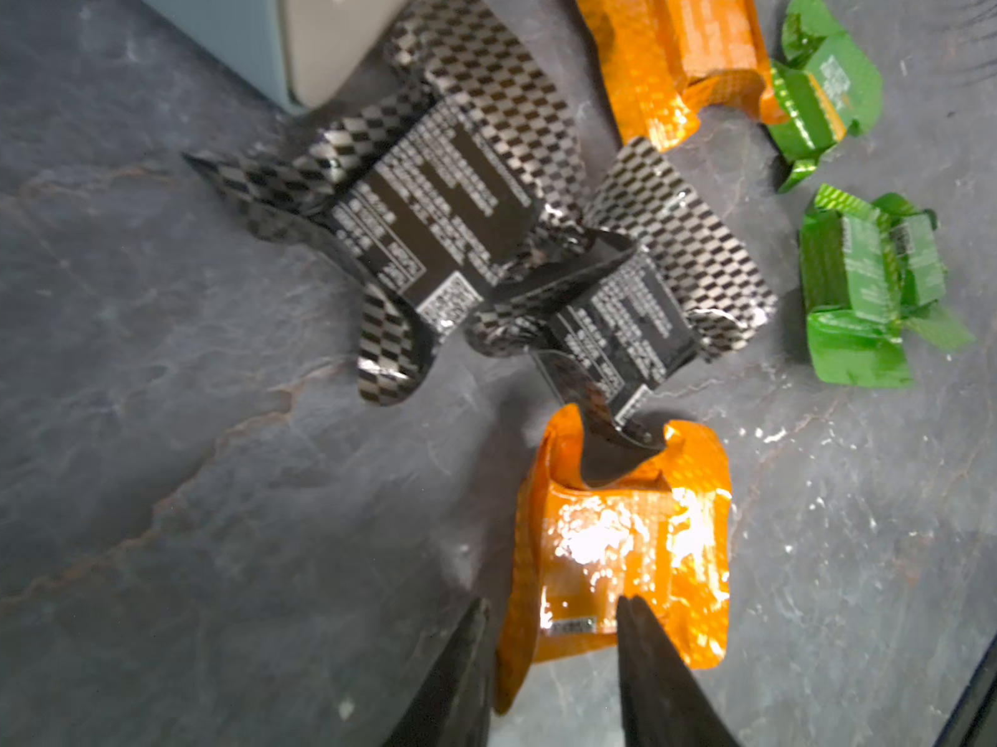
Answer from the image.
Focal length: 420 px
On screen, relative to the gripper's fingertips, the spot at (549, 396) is higher.
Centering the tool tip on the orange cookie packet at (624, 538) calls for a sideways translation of 1.7 centimetres to the right.
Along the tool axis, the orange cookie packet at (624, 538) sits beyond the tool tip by 1.6 centimetres.
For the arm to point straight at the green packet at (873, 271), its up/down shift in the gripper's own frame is 4.5 centimetres up.
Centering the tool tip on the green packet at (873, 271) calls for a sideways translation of 13.6 centimetres to the right.
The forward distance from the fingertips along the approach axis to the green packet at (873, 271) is 11.7 centimetres.
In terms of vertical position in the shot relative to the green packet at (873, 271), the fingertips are further down.
